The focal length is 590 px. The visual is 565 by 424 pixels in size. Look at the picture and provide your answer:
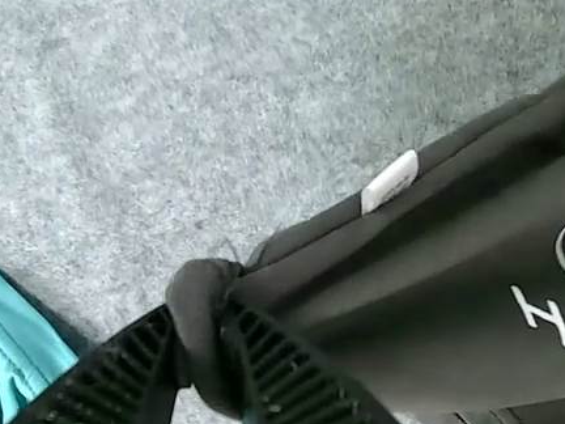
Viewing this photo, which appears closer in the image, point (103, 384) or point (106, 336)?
point (103, 384)

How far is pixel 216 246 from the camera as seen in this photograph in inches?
10.72

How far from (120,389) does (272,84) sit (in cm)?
19.0

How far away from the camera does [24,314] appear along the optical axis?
26.1cm

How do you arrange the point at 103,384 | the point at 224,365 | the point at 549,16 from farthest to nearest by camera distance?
the point at 549,16 → the point at 224,365 → the point at 103,384

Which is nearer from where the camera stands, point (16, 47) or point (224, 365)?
point (224, 365)

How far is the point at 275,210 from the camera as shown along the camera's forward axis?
0.878 ft

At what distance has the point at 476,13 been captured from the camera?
0.251 m

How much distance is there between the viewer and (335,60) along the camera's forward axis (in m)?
0.260

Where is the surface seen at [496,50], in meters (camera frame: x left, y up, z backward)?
(-0.087, 0.066, -0.252)

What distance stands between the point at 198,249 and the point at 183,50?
9.1 centimetres

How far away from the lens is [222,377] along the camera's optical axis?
12.0 centimetres

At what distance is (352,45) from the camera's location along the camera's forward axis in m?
0.259

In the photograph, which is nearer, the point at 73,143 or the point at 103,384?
the point at 103,384

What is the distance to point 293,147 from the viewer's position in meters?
0.265

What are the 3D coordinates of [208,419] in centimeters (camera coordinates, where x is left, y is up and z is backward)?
(3.5, -9.8, -27.9)

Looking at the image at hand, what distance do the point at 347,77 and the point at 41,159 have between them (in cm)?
15.0

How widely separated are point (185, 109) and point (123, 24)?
49 millimetres

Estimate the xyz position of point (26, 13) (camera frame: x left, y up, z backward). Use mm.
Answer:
(122, 95, -277)

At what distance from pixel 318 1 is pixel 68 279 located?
17.4 centimetres

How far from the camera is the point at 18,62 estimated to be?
279mm

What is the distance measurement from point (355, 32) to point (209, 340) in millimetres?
180

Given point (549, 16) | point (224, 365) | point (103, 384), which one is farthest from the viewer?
point (549, 16)
